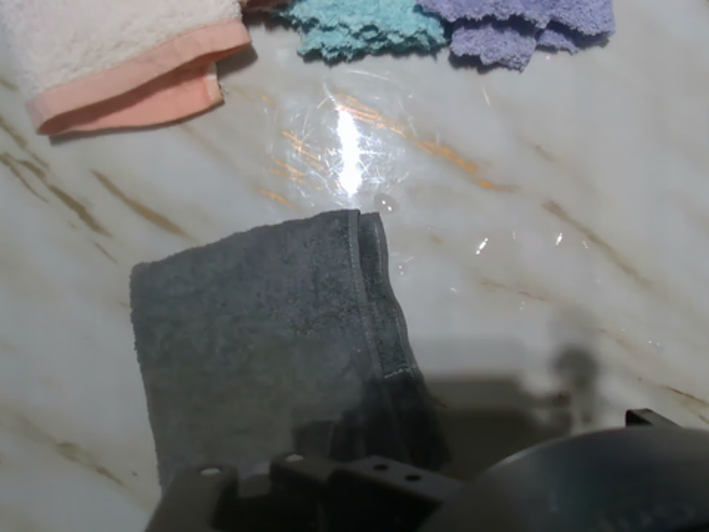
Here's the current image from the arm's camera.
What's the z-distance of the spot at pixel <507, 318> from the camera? 42.9 centimeters
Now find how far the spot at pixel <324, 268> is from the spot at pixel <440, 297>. 8.5 centimeters
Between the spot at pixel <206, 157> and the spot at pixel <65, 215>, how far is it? 9.7 centimeters
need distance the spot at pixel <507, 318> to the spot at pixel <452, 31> 18.5 centimeters
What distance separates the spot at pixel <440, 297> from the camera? 42.9 centimeters
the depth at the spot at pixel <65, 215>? 43.1 centimeters
